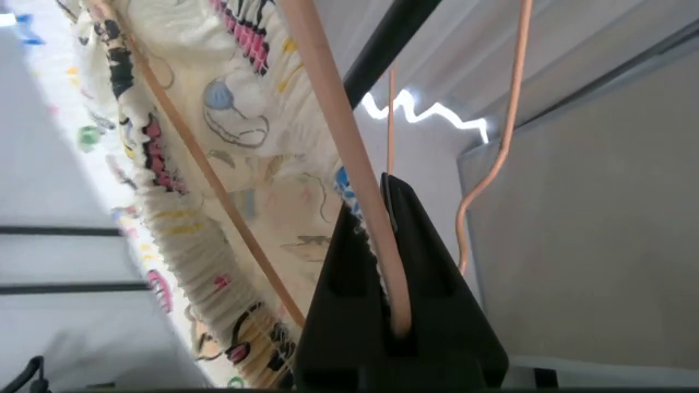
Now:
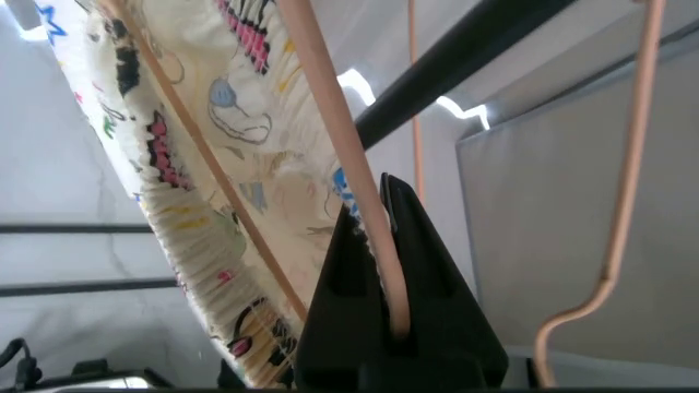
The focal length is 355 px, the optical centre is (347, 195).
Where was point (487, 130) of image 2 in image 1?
[486, 143]
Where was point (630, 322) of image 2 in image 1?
[635, 326]
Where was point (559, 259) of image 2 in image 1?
[561, 266]
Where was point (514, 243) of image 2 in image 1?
[517, 253]
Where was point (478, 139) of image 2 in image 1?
[478, 152]
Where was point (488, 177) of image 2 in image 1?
[490, 189]
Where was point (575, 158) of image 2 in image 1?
[572, 167]
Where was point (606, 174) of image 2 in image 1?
[602, 180]
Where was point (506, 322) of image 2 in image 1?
[512, 333]
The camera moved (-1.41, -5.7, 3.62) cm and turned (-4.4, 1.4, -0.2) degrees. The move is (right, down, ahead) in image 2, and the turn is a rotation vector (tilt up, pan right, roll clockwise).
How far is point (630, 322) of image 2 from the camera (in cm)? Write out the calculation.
Same point in image 1: (635, 326)
Lens distortion: small
Without the rotation = (635, 326) rotated by (4.4, -1.4, 0.2) degrees = (614, 295)
Parallax in y = 295 - 322 = -27 px
Pixels from centre = 295 - 195 = 100 px
Depth = (focal length * move down - pixels from centre * move ahead) / parallax = (355 * (-5.7) - 100 * 3.62) / (-27) = (-2023.5 - 362) / (-27) = -2385.5 / (-27) = 88.4 cm
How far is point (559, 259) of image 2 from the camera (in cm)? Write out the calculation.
Same point in image 1: (561, 266)
Lens distortion: small
Without the rotation = (561, 266) rotated by (4.4, -1.4, 0.2) degrees = (547, 238)
Parallax in y = 238 - 259 = -21 px
Pixels from centre = 238 - 195 = 43 px
Depth = (focal length * move down - pixels from centre * move ahead) / parallax = (355 * (-5.7) - 43 * 3.62) / (-21) = (-2023.5 - 155.66) / (-21) = -2179.16 / (-21) = 103.8 cm
